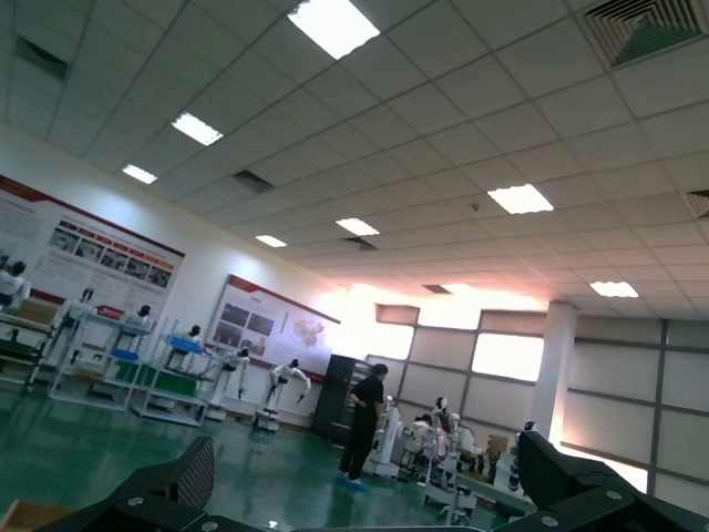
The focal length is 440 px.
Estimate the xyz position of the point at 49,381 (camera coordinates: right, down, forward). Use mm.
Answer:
(-4513, 1758, 6417)

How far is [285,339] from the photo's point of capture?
31.207 ft

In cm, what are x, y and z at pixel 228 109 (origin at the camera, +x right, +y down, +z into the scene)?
(-138.2, -174.3, 487.5)

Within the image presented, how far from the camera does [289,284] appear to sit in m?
9.830

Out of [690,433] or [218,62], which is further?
[690,433]

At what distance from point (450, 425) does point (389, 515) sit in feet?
5.234

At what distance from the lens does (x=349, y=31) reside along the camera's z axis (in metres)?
3.367

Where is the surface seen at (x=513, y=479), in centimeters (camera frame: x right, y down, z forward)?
(160.9, 213.8, 428.2)

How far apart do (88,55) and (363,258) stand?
17.230ft

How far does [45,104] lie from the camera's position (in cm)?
600.7

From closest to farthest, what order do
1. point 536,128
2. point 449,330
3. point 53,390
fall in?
point 536,128, point 53,390, point 449,330

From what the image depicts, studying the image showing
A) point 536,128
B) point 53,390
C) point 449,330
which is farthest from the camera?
point 449,330

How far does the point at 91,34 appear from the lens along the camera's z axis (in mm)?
4307

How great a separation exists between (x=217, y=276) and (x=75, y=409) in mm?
3676

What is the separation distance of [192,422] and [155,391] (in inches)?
34.54

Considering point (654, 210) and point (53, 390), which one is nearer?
point (654, 210)

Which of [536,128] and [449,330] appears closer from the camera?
[536,128]

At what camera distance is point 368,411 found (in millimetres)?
6124

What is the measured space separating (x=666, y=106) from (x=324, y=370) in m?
8.122

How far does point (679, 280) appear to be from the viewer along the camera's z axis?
18.559 feet

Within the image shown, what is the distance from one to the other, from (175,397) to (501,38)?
617.4cm

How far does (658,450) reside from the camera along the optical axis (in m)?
6.198

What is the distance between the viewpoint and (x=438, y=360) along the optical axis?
9.199 m
